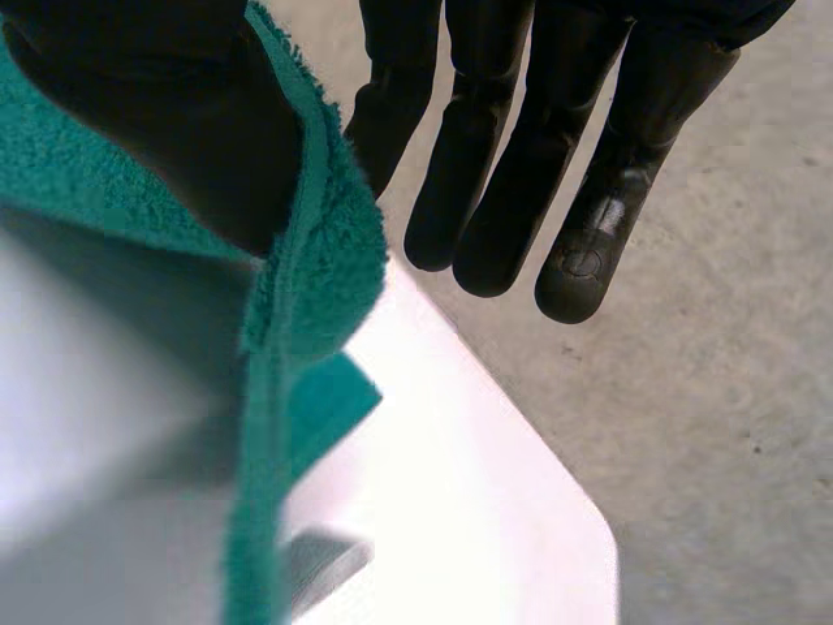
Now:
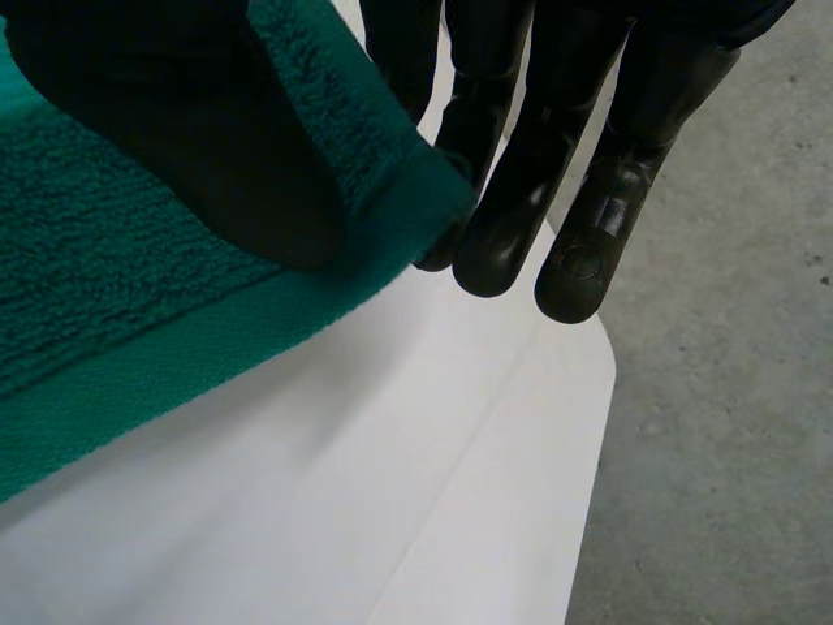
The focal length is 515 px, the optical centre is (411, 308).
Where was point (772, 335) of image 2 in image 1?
[735, 498]
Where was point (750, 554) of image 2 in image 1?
out of view
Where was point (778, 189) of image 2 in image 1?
[700, 386]
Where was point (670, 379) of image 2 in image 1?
[666, 547]
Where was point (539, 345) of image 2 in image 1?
[548, 552]
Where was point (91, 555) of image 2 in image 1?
out of view
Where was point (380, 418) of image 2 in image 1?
out of view
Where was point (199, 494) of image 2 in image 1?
out of view
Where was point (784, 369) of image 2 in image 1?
[754, 526]
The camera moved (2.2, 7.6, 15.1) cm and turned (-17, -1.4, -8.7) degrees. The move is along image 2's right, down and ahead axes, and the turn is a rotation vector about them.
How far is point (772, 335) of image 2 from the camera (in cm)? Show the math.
In image 1: (735, 498)
Lens distortion: small
With the camera's turn undone = (735, 498) rotated by (17, 1.4, 8.7) degrees = (709, 383)
Parallax in x = 709 − 772 = -63 px
Pixels from centre = 709 − 411 = 298 px
Depth = (focal length × move right − pixels from centre × move ahead) ÷ parallax = (515 × 2.2 − 298 × 15.1) ÷ (-63) = (1133 − 4499.8) ÷ (-63) = -3366.8 ÷ (-63) = 53.4 cm
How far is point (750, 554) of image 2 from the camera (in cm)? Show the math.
In image 1: out of view, so can't triangulate
Depth ≈ 62.8 cm
